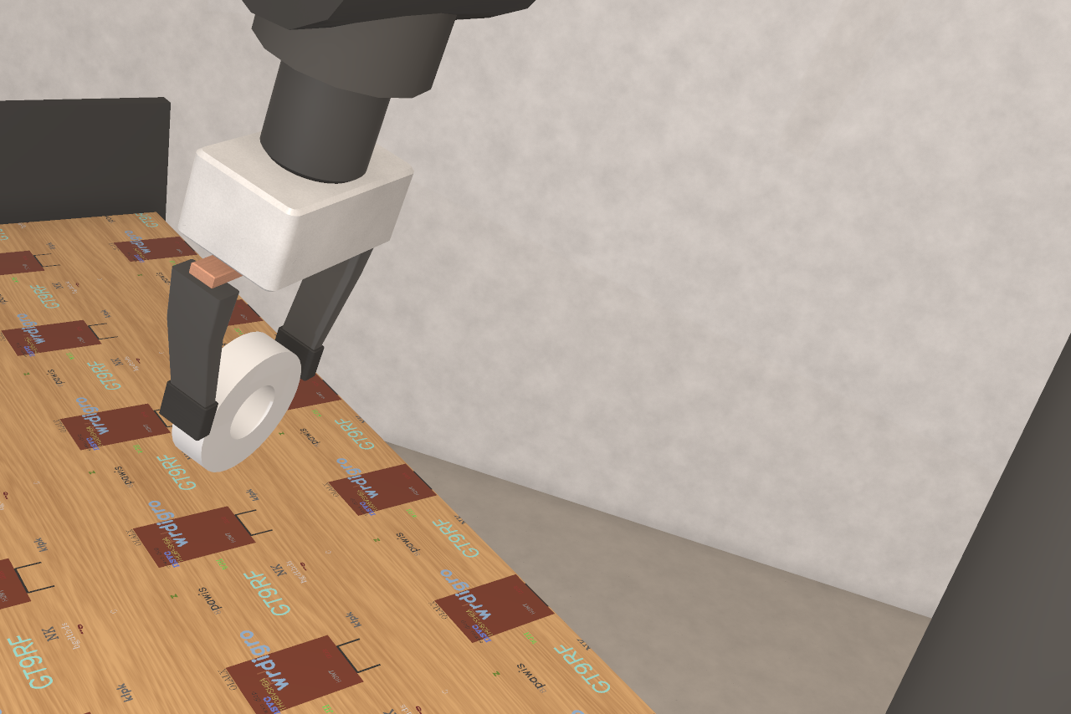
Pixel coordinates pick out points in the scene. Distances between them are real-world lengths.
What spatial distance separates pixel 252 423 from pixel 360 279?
2.037 meters

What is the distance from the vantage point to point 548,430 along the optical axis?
8.685 ft

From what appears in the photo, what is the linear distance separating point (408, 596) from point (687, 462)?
5.666ft

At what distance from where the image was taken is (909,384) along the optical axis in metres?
2.369

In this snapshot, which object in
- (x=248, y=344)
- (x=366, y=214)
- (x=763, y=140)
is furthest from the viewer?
(x=763, y=140)

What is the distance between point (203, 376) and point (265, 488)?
47.1cm

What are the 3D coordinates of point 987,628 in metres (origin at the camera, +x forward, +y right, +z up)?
(0.333, 0.124, -0.075)

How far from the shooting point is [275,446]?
3.443 ft

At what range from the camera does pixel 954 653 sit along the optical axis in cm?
34.6

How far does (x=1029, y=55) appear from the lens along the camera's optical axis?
2.074m

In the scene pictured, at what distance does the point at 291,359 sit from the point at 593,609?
6.098 ft

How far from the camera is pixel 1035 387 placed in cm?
230.1

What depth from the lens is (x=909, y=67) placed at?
213.6 cm

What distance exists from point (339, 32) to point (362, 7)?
2.8cm

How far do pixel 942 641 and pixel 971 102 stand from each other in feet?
6.449

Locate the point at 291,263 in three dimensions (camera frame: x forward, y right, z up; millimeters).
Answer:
(509, -102, 39)

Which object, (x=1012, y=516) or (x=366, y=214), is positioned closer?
(x=1012, y=516)

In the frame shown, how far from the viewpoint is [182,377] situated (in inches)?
21.63

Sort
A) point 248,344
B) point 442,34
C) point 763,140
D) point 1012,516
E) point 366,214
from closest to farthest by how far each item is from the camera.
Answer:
1. point 1012,516
2. point 442,34
3. point 366,214
4. point 248,344
5. point 763,140

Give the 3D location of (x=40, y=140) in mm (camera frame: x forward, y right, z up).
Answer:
(1316, -538, 236)

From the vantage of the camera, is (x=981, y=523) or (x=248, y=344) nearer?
(x=981, y=523)

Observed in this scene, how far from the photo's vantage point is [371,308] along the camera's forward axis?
265.1 centimetres
